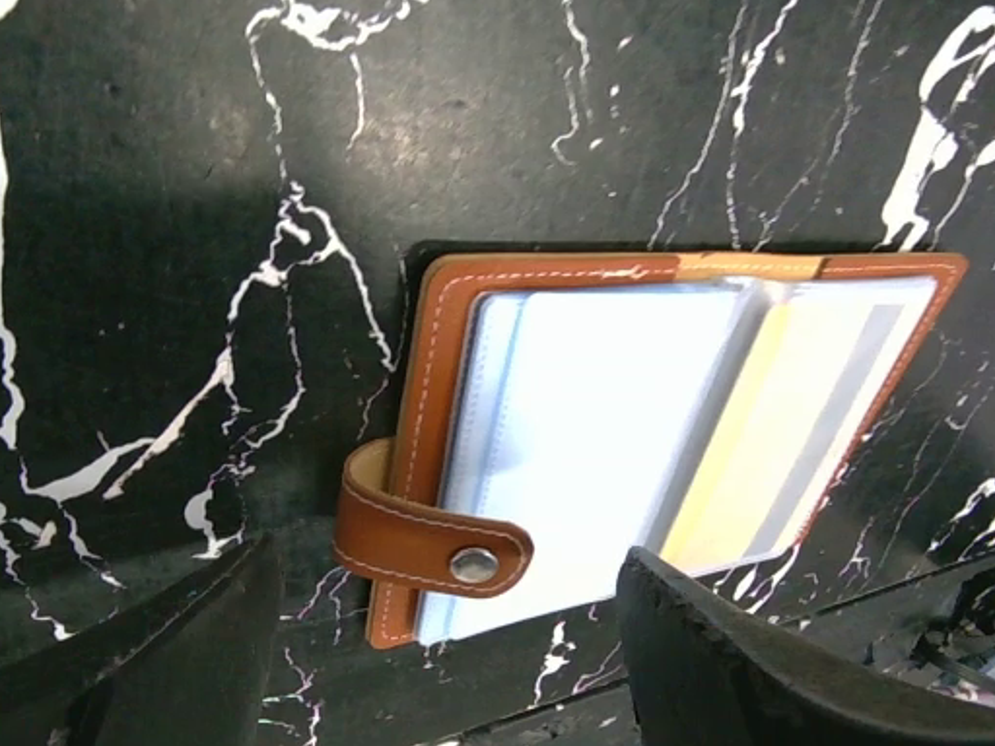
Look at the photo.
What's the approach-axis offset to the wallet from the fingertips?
~4.2 centimeters
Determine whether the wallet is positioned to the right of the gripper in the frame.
yes
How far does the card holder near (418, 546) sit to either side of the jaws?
left by 0.5 centimeters
